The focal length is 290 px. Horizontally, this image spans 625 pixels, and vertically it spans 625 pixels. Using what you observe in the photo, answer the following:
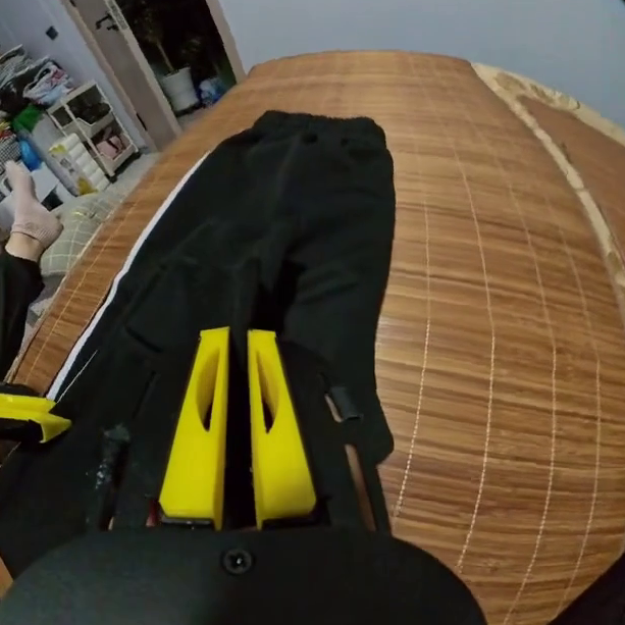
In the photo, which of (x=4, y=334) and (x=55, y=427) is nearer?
(x=55, y=427)

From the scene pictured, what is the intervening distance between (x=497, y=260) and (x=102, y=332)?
0.430 metres

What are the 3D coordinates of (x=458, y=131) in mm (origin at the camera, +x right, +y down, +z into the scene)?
(276, -324, 438)

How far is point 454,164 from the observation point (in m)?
0.379

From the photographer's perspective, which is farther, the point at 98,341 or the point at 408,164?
the point at 408,164

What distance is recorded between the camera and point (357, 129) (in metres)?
0.351

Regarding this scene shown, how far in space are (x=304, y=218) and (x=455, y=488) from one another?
0.271 meters

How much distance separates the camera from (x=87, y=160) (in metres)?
1.521

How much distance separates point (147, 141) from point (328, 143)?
2328mm

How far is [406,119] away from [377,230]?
35.1 centimetres

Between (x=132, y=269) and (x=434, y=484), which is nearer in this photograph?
(x=434, y=484)

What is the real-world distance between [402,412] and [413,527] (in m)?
0.088

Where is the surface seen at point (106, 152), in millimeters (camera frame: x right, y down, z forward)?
(-1477, -1295, 1636)

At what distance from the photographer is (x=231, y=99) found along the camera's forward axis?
25.93 inches

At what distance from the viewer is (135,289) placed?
268mm

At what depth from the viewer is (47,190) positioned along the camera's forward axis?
1474mm

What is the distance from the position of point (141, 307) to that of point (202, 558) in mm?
264

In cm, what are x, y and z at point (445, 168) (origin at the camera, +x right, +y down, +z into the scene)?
(19.8, -20.6, 37.4)

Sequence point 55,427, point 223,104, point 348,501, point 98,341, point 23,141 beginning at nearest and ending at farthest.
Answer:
point 348,501
point 55,427
point 98,341
point 223,104
point 23,141

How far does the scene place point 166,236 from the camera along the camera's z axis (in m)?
0.295

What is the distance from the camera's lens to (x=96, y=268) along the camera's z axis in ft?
1.132

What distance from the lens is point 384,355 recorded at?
9.53 inches

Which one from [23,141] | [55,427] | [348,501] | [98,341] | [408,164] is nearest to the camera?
[348,501]
